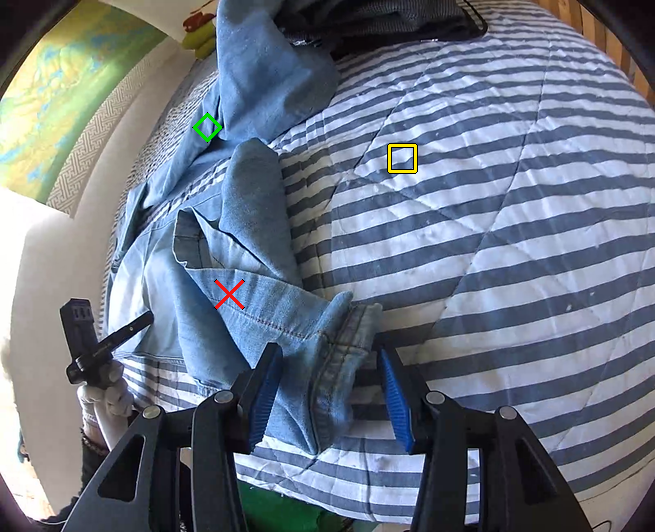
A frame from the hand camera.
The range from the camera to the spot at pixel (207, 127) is 23.9cm.
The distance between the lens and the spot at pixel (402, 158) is 15.7cm.
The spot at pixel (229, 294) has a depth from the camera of 14.9cm.
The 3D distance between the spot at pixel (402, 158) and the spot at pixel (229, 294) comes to 14.7cm.
